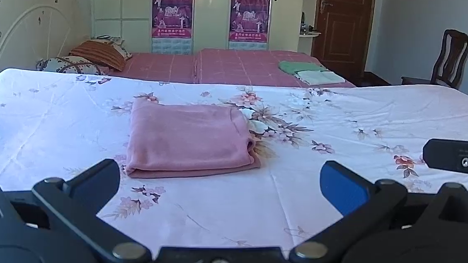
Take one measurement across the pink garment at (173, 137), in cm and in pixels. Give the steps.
Physical span ~ 23.7 cm
Edge pixels: (129, 137), (252, 137)
Apparent span = 252 - 129 = 123 px
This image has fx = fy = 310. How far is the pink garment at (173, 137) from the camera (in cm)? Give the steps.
Depth = focal length * physical span / apparent span = 310 * 23.7 / 123 = 59.7 cm
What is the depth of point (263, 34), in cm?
307.2
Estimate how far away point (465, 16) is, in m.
2.152
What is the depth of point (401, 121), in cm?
79.1
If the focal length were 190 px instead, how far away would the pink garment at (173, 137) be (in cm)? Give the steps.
Depth = focal length * physical span / apparent span = 190 * 23.7 / 123 = 36.6 cm
